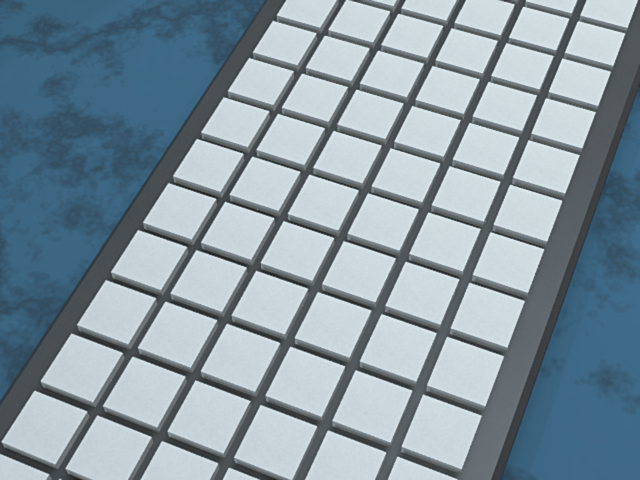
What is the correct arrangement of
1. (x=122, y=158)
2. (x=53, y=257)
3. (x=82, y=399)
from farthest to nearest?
1. (x=122, y=158)
2. (x=53, y=257)
3. (x=82, y=399)

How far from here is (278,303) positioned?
0.306m

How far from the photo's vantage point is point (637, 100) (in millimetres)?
372

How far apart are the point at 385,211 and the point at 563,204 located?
0.053 meters

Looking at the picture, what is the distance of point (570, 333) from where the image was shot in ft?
1.045

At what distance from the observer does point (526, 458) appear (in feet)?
0.971

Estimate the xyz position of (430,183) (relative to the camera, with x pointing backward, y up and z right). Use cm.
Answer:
(-33.0, 1.7, 3.3)

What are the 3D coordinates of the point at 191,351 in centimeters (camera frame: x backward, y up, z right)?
(-29.8, -3.0, -3.5)

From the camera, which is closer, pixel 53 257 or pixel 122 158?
pixel 53 257

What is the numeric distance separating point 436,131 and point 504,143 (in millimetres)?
21

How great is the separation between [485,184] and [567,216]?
2.6 cm

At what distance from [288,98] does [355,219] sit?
53 mm

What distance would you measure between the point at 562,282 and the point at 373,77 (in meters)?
0.093

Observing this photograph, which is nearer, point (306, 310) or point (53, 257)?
point (306, 310)

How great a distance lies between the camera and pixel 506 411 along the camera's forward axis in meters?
0.289

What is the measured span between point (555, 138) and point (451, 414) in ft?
0.333

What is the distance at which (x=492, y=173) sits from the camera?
1.094ft

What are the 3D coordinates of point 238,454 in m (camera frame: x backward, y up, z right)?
(-0.280, -0.054, -0.021)

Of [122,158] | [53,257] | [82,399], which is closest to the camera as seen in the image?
[82,399]

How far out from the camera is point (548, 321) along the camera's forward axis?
30.5cm

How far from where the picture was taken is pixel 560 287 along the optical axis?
31.2cm

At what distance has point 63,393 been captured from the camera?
0.293 metres
